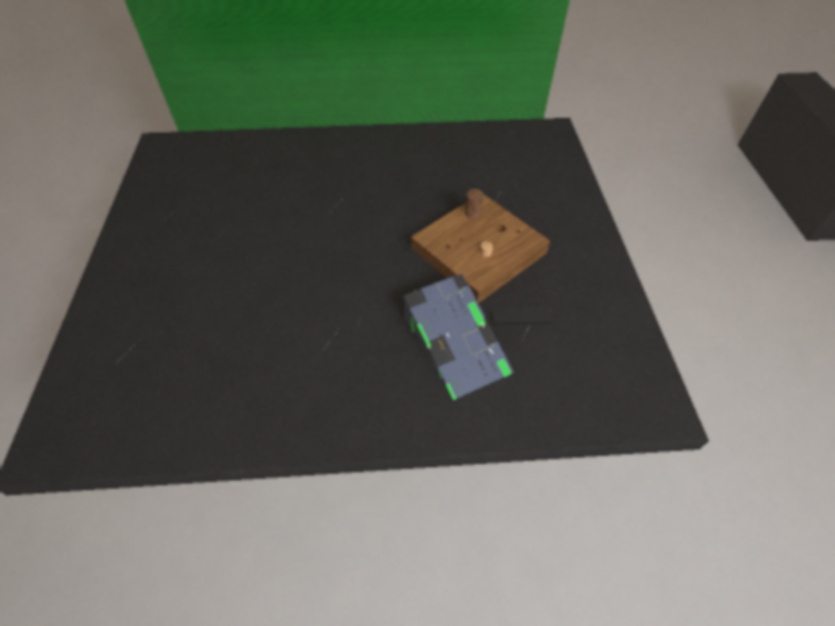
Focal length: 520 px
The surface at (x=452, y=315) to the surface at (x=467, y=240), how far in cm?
14
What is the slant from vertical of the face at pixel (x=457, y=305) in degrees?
71
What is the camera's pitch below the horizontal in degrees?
53
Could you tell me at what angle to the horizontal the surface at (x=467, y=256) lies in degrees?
0
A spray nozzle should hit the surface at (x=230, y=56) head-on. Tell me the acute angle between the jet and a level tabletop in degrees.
0
